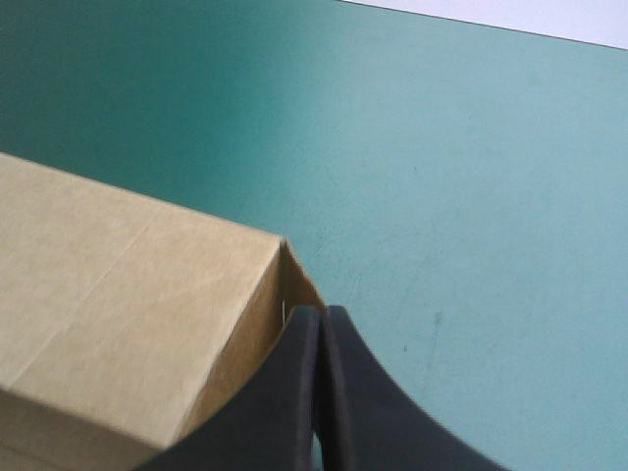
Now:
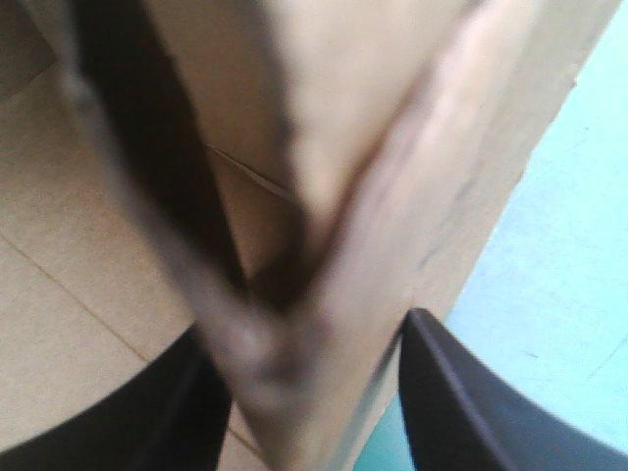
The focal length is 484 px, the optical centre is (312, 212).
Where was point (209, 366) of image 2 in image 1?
on the gripper
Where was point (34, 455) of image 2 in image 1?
on the gripper
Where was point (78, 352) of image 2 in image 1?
out of view
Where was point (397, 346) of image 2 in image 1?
on the gripper
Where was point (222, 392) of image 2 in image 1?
on the gripper
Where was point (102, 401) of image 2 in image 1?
on the gripper
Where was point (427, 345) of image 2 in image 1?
on the gripper
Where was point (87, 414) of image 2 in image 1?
on the gripper
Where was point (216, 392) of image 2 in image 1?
on the gripper
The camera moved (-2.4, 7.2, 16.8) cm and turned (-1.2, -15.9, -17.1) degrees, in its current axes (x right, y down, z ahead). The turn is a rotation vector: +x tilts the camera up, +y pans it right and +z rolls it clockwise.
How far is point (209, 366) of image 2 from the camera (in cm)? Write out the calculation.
Match in image 1: it moves with the camera, so can't triangulate
Depth by eye: about 9.3 cm
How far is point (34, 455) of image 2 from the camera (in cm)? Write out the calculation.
Match in image 1: it moves with the camera, so can't triangulate
Depth by eye: about 6.0 cm
